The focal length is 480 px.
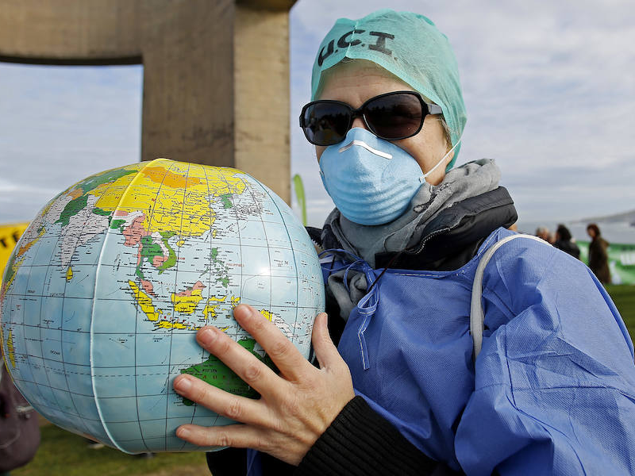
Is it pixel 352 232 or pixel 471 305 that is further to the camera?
pixel 352 232

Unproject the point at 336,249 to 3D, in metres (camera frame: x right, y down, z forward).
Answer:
(0.06, 0.04, 1.51)

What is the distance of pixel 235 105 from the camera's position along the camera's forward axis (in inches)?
243

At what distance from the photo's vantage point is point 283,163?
21.0ft

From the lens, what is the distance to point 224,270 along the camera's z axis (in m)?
1.04

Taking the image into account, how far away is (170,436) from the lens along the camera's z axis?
106 cm

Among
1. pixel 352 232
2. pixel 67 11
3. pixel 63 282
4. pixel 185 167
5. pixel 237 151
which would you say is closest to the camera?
pixel 63 282

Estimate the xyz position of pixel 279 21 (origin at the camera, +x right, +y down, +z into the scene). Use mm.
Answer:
(-528, -2964, 6549)

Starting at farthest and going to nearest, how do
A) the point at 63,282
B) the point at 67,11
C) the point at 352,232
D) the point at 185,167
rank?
the point at 67,11 > the point at 352,232 > the point at 185,167 > the point at 63,282

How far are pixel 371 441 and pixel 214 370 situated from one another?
38 cm

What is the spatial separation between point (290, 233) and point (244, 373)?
14.6 inches

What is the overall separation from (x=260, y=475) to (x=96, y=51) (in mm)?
8348

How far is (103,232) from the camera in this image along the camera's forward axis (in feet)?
3.40

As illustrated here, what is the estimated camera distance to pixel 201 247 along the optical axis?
104cm

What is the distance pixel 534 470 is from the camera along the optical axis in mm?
910

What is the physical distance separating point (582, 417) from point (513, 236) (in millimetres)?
439

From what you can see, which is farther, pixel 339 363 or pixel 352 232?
pixel 352 232

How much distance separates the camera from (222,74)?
21.4 feet

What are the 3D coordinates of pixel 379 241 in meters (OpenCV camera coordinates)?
(0.18, 0.01, 1.38)

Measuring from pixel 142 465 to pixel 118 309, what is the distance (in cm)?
422

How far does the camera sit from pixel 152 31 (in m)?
7.71

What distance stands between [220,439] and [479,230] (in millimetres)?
799

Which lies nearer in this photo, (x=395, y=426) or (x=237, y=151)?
(x=395, y=426)
